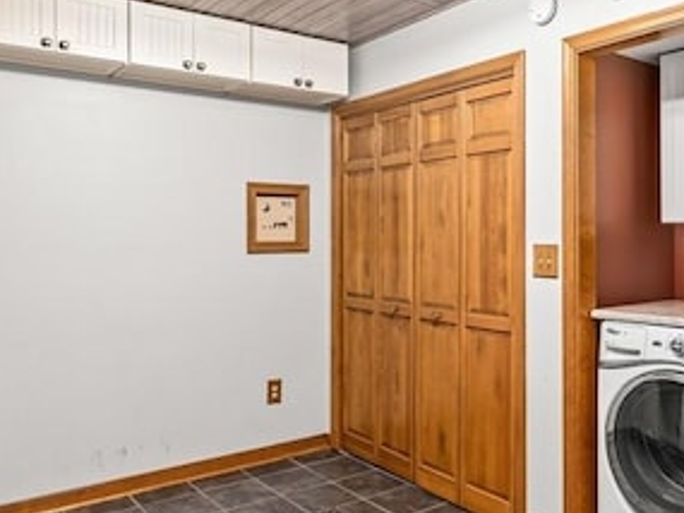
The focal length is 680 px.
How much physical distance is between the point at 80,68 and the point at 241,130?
91cm

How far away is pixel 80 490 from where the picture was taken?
3564 millimetres

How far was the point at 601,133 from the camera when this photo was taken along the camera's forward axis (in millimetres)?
2766

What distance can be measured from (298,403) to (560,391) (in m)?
1.89

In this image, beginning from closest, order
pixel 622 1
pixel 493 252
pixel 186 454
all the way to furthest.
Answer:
1. pixel 622 1
2. pixel 493 252
3. pixel 186 454

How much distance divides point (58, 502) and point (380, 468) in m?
1.64

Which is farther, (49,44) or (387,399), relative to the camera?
(387,399)

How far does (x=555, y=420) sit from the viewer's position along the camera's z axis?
2778 mm

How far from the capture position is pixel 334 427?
14.1 feet

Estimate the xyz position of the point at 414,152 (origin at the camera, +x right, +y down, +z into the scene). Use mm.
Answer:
(396, -552, 3577)

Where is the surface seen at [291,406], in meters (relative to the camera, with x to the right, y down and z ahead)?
(-0.28, 0.90, 4.19)

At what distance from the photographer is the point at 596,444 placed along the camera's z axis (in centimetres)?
271

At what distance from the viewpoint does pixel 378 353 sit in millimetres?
3912

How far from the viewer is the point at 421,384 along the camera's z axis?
358 centimetres

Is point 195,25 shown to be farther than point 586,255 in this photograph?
Yes

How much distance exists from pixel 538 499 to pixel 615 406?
60 centimetres

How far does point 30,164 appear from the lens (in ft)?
11.3

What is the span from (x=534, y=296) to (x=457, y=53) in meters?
1.23

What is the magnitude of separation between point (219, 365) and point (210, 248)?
663 millimetres

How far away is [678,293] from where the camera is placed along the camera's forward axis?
3.15 meters

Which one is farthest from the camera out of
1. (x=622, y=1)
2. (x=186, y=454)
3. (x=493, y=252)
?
(x=186, y=454)

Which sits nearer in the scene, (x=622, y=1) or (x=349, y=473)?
(x=622, y=1)

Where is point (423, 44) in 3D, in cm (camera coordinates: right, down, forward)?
(43, -109, 345)
